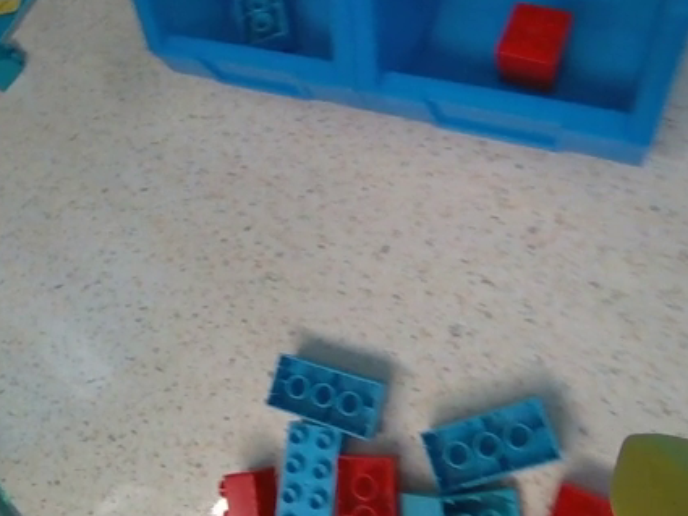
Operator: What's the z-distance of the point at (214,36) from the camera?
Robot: 44.1 centimetres.
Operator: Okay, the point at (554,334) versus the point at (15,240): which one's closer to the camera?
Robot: The point at (554,334).
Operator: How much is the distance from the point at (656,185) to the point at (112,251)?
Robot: 35.1 centimetres.
